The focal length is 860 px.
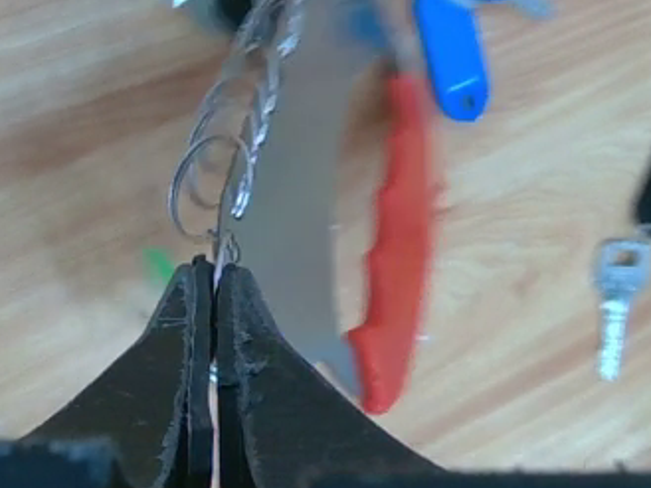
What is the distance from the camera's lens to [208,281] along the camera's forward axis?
0.137 m

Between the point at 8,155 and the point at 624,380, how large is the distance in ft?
0.825

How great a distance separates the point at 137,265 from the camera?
0.779 ft

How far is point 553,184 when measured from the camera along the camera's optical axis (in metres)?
0.316

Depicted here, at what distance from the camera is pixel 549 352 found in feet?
1.075

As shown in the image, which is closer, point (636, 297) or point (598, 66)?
point (598, 66)

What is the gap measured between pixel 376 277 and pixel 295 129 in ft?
0.162

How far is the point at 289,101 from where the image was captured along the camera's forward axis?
0.798 ft

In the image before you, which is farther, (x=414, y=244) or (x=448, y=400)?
(x=448, y=400)

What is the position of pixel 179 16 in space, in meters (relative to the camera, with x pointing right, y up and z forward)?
(-0.041, 0.063, 0.232)

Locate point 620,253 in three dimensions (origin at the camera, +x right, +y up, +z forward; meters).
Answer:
(0.109, -0.003, 0.338)

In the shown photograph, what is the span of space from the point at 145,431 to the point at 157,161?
16.4 cm

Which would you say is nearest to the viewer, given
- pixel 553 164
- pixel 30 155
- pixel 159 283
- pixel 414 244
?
pixel 30 155

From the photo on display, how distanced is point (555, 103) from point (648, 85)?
0.154 feet

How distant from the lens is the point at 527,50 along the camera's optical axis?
0.985 feet

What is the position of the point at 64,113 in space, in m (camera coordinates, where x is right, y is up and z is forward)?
(-0.070, 0.035, 0.220)

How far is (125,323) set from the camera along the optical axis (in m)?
0.239

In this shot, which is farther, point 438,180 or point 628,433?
point 628,433

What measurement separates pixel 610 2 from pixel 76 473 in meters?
0.320

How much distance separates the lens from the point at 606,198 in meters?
0.331

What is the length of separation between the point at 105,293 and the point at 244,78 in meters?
0.073

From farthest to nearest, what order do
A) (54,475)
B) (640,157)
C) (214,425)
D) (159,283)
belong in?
(640,157), (159,283), (214,425), (54,475)

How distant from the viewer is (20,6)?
0.209 metres
